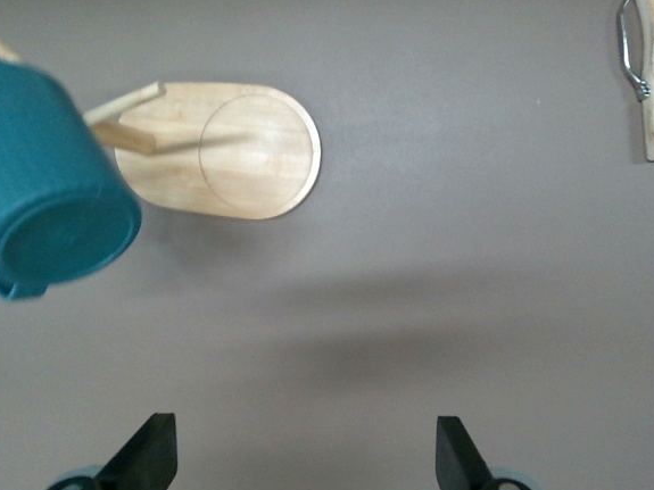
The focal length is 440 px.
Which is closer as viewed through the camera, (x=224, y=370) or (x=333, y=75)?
(x=333, y=75)

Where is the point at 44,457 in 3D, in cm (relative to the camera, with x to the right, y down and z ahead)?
(-33.4, 25.2, 51.8)

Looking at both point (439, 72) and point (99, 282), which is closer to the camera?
point (439, 72)

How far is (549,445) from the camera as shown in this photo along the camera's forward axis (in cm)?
46.7

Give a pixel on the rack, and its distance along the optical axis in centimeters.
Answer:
[225, 149], 46.0 centimeters

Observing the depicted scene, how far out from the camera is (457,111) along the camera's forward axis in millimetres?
444

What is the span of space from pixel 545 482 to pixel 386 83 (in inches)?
18.26

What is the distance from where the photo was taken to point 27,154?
208 mm

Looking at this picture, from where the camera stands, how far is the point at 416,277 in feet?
1.518

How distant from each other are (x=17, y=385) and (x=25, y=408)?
2.9 cm

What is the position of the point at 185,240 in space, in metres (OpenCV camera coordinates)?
(-0.152, -0.005, 0.480)

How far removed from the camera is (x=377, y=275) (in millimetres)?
466

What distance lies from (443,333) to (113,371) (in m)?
0.373

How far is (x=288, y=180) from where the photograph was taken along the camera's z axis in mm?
457

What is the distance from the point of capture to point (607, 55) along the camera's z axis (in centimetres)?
42.7

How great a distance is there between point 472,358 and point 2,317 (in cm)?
53.0

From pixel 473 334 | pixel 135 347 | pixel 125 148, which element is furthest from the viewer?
pixel 135 347

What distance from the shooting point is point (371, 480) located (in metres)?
0.488

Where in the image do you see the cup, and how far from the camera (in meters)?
(42,179), 0.204 meters
